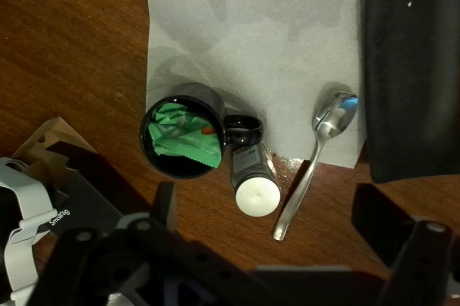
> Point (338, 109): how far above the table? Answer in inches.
~1.3 inches
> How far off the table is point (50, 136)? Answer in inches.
~0.0 inches
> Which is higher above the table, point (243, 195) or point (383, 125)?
point (243, 195)
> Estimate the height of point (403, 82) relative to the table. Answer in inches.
~0.6 inches
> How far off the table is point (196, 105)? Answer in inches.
~2.5 inches
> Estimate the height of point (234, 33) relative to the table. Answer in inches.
~0.0 inches
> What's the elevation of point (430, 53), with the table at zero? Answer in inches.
~0.7 inches
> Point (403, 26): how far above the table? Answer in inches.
~0.6 inches
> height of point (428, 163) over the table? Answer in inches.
~1.2 inches
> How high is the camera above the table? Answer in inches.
~15.2 inches
